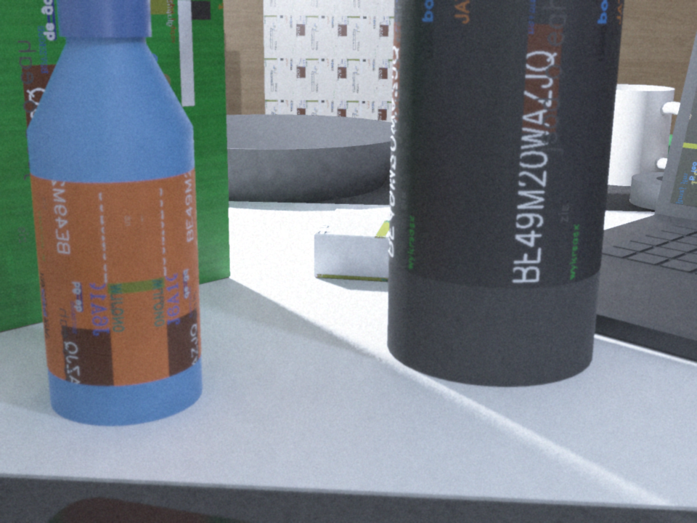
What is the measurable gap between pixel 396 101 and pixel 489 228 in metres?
0.064

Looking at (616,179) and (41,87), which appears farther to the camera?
(616,179)

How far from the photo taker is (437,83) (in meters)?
0.321

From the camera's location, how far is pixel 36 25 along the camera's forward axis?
1.239 ft

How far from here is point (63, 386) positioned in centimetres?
30.8

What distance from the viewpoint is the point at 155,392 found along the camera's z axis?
30.8cm

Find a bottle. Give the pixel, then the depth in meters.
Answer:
(115, 224), 0.287 meters

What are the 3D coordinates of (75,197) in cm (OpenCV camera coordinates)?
(-8.8, -2.1, 28.5)

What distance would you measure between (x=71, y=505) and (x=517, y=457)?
13.8 centimetres

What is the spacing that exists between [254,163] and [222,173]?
192 mm

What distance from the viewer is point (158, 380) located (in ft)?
1.008

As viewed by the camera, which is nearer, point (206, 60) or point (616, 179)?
point (206, 60)

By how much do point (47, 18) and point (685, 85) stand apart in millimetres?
410

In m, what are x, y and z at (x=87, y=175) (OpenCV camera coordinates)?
(-0.083, -0.028, 0.282)

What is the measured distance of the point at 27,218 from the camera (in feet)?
1.286

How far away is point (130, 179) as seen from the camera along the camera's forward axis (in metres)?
0.285

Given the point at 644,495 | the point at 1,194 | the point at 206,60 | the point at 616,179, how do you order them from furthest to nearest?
the point at 616,179, the point at 206,60, the point at 1,194, the point at 644,495

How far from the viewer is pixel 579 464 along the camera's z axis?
0.283 meters
